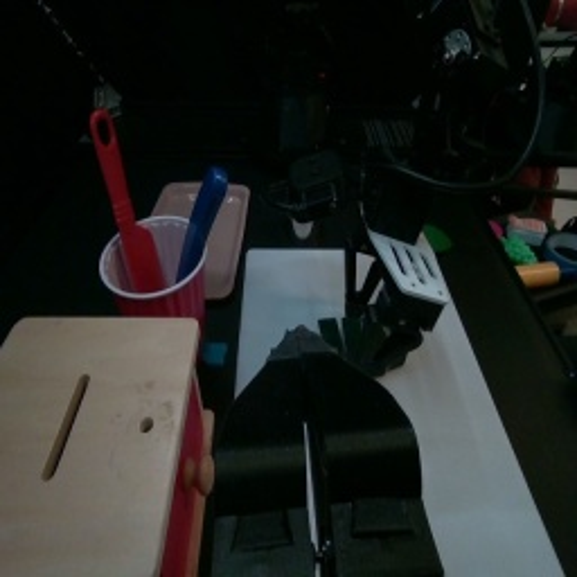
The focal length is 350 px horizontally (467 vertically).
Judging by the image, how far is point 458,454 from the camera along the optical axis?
341 millimetres

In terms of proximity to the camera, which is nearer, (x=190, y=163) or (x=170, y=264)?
(x=170, y=264)

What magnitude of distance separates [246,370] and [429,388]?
0.20 metres

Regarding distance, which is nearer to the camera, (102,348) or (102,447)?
(102,447)

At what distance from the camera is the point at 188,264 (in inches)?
13.83

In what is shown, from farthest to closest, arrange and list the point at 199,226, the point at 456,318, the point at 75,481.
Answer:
the point at 456,318
the point at 199,226
the point at 75,481

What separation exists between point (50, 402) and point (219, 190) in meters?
0.17

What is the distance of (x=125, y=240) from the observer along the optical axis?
345mm

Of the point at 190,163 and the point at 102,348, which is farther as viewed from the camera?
the point at 190,163

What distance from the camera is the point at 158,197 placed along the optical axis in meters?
0.62

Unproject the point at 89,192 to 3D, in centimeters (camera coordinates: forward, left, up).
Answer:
(62.5, 36.3, 13.9)

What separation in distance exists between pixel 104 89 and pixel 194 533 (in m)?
0.85

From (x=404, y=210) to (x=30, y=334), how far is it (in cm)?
32.7

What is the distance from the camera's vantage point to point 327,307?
0.46m

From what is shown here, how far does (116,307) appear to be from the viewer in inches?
17.94

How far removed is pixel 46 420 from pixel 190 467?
99 mm

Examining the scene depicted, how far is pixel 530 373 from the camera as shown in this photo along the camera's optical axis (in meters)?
0.40

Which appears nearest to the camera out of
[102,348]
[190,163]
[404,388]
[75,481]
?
[75,481]

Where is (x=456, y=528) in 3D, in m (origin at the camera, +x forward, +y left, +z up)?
(0.301, -0.147, -0.153)

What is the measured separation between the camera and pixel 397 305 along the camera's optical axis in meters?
0.31

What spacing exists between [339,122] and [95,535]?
783mm

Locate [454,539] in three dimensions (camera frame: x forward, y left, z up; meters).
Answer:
(0.296, -0.142, -0.158)

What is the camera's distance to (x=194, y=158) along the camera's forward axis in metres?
0.70
